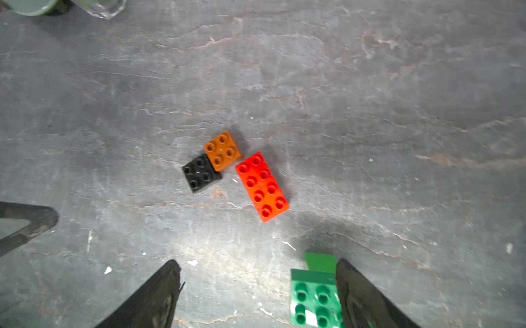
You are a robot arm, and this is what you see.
fingertip-to-small black square lego brick located at x=200, y=173 distance: 131 millimetres
the orange square brick located at x=222, y=149 depth (from camera): 201 millimetres
lateral correction for the orange square brick located at x=222, y=149: left
